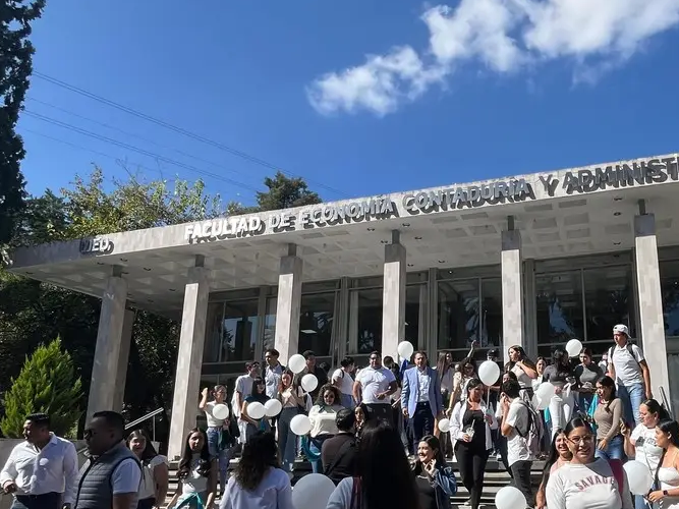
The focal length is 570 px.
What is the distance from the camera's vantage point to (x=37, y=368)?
58.9ft

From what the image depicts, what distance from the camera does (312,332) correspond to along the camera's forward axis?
20633 millimetres

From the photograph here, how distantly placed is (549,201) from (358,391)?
22.1ft

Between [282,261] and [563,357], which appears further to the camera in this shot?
[282,261]

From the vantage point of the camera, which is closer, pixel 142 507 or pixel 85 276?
pixel 142 507

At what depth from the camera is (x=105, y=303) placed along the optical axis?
64.9 ft

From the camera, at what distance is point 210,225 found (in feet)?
57.3

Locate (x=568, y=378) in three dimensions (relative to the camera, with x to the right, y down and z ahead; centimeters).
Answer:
(328, 176, 758)

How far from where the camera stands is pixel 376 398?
902cm

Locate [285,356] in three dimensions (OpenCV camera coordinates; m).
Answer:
(-1.37, 2.93, 16.40)

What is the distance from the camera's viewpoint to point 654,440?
17.0 feet

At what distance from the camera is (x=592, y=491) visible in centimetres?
305

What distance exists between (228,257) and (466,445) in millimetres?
12694

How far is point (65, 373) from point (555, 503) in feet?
57.7

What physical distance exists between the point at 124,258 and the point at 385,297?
8.38 metres

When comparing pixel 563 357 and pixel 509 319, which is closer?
pixel 563 357

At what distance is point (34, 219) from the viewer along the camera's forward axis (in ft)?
90.5

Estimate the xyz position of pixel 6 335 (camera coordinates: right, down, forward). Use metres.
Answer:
(-12.06, 3.32, 24.51)

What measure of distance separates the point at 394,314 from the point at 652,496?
10.7 m

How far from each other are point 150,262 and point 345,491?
17529 millimetres

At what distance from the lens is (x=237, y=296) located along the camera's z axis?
73.5 feet

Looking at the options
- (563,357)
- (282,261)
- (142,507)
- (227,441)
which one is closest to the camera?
(142,507)

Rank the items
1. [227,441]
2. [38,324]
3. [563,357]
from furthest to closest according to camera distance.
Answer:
[38,324] → [227,441] → [563,357]
